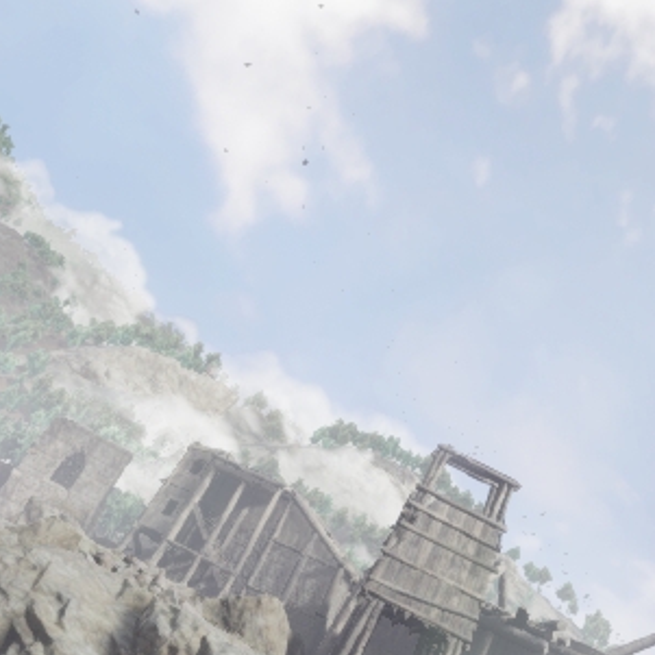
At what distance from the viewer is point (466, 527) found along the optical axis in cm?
2309

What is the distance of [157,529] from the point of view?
42.8 m

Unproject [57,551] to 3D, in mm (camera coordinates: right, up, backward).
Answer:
(-5921, -5255, -17140)

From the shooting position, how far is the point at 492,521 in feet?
75.9

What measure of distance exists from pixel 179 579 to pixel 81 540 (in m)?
22.4

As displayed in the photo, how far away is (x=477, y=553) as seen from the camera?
893 inches

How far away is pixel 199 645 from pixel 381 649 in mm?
18384

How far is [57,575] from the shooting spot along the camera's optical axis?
16.2 meters

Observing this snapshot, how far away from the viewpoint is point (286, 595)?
40.8 m

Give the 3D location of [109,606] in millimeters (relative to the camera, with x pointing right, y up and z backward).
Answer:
(-4522, -6198, -16145)

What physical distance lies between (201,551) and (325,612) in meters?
7.87

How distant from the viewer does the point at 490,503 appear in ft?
86.3

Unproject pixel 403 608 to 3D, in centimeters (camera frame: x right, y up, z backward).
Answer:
(259, -897, -2168)

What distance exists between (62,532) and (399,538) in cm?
1020

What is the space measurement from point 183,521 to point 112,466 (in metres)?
14.2

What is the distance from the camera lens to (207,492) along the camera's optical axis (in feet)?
160

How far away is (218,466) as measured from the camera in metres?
44.1
